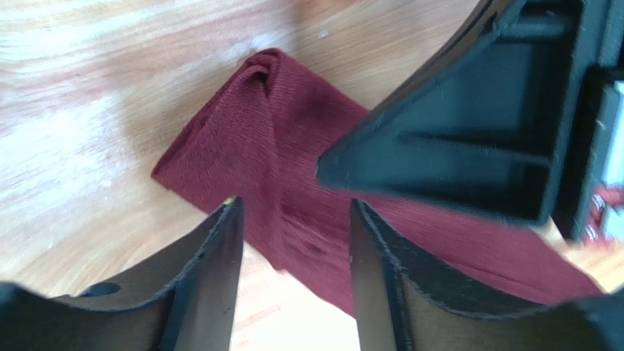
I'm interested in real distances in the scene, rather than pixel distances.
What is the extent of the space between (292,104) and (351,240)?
81mm

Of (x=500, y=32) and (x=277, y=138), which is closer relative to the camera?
(x=500, y=32)

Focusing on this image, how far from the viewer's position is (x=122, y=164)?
0.181m

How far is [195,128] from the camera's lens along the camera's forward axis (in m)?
0.185

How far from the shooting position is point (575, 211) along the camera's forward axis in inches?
5.14

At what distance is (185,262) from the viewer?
0.293 ft

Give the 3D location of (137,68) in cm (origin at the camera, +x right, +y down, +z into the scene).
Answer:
(-7.3, -4.5, 17.4)

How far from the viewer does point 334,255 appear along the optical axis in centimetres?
22.3

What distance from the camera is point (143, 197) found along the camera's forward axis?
0.615 feet

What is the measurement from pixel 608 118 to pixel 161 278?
0.393 ft

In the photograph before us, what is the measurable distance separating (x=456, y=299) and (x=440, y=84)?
87 mm

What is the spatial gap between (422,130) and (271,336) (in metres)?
0.141

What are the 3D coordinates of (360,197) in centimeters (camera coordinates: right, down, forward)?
(2.6, 1.1, 22.8)

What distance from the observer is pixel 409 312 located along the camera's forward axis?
7.1 cm

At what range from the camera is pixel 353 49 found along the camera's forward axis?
8.23 inches

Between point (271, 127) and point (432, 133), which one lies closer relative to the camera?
point (432, 133)

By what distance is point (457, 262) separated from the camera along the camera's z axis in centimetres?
25.0

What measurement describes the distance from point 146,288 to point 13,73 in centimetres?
13.4

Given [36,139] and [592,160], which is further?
[36,139]

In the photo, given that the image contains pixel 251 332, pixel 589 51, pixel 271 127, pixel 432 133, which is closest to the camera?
pixel 589 51

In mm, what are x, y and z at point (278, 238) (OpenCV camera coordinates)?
(-16, 31, 211)

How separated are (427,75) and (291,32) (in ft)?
0.256

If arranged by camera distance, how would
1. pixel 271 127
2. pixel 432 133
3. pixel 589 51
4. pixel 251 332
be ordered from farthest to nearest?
pixel 251 332
pixel 271 127
pixel 432 133
pixel 589 51
